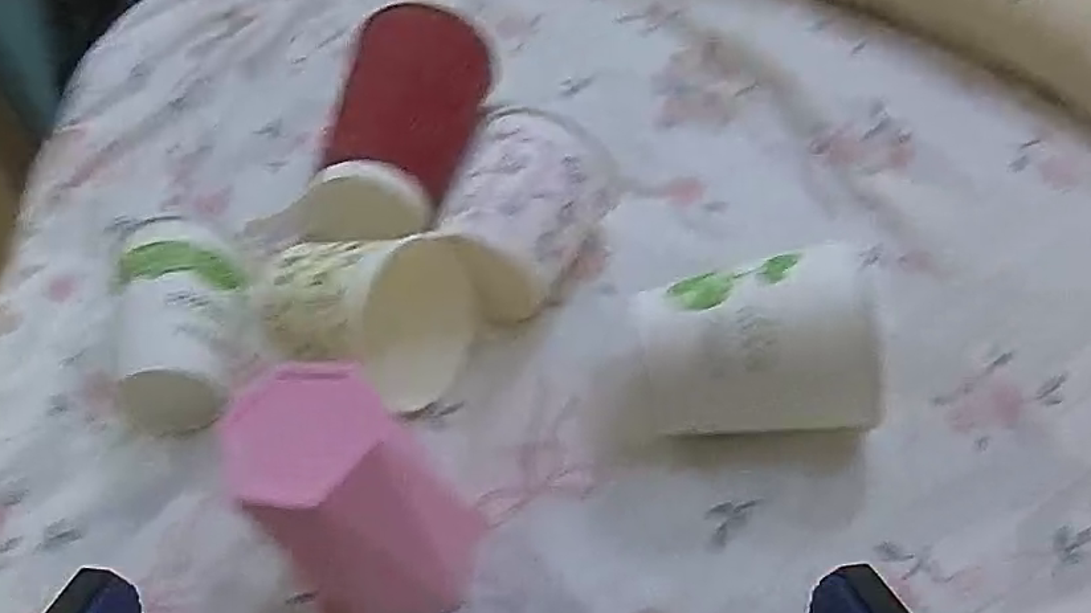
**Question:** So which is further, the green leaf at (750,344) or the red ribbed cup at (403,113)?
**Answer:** The red ribbed cup.

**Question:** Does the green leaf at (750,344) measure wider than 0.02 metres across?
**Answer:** Yep.

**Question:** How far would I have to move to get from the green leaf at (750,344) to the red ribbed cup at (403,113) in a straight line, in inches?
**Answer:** 8.8 inches.

